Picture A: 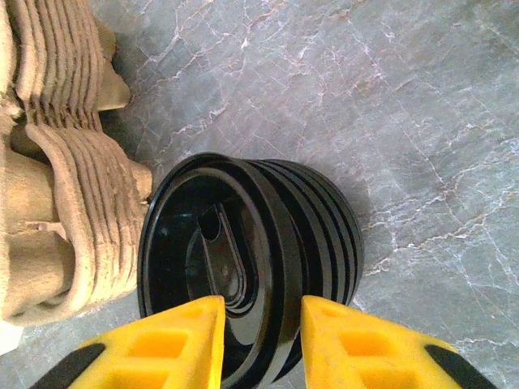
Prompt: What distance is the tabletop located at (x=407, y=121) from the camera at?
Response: Roughly 6.1 inches

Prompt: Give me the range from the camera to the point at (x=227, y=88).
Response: Roughly 7.8 inches

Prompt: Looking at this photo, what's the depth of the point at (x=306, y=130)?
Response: Roughly 7.0 inches

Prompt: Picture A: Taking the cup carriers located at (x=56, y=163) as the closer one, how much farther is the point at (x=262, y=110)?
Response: Roughly 1.6 inches

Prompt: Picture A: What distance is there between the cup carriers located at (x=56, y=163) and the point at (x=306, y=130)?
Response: Roughly 5.0 inches

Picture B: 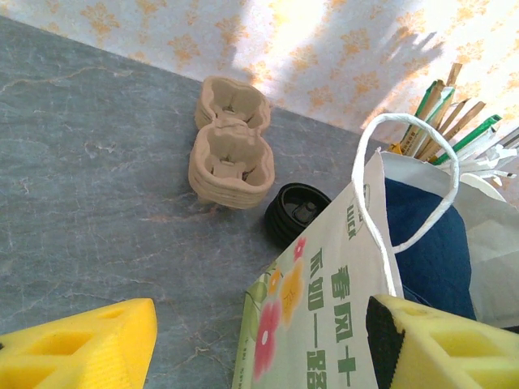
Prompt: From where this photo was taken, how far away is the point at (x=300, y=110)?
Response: Roughly 26.7 inches

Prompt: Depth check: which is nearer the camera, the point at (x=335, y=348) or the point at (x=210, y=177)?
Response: The point at (x=335, y=348)

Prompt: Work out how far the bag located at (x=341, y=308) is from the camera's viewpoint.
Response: Roughly 7.2 inches

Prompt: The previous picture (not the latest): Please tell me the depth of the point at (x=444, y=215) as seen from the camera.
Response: Roughly 5.9 inches

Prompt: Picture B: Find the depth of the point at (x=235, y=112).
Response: Roughly 20.3 inches

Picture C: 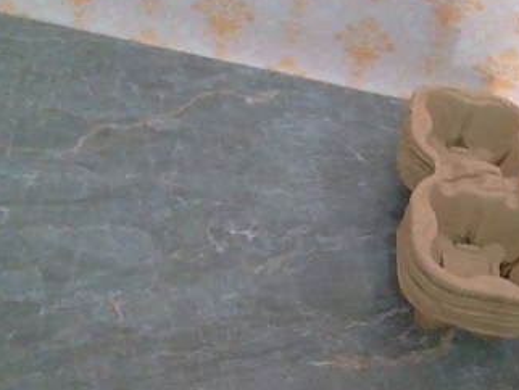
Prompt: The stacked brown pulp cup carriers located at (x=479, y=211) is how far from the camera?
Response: Roughly 17.0 inches

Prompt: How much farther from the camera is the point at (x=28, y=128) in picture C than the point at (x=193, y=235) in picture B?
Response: 5.2 inches

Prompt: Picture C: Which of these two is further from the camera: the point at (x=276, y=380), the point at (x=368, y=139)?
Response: The point at (x=368, y=139)

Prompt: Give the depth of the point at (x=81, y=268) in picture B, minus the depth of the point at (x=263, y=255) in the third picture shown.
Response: -5.2 inches

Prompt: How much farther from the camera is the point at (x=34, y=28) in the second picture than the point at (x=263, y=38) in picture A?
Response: 12.9 inches

